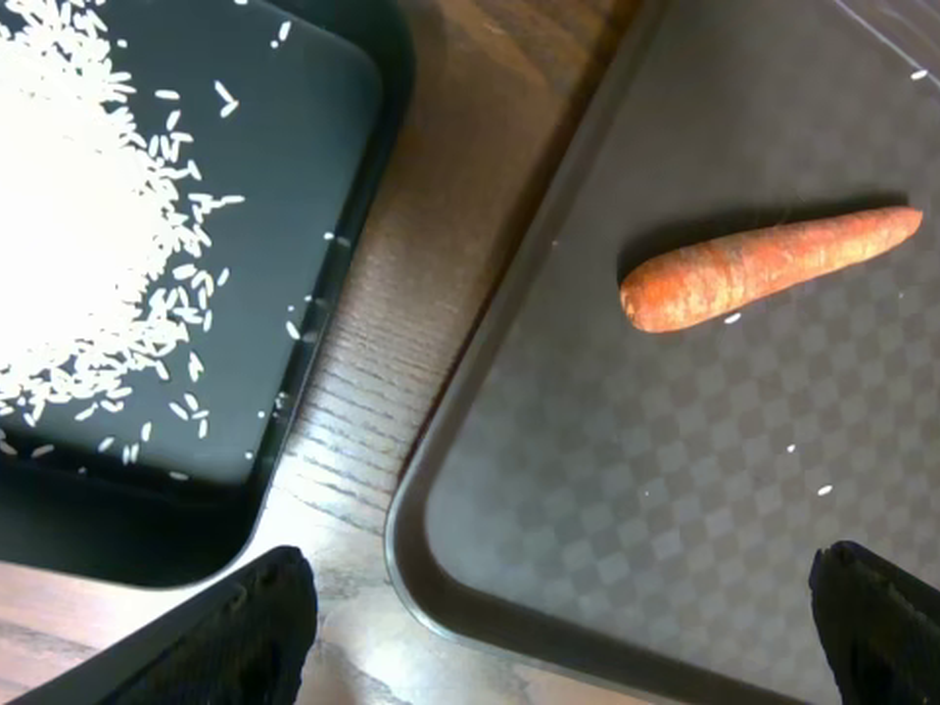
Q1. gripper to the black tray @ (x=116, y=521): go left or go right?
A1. Left.

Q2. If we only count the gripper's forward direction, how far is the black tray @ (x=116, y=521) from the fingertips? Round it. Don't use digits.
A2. Nine centimetres.

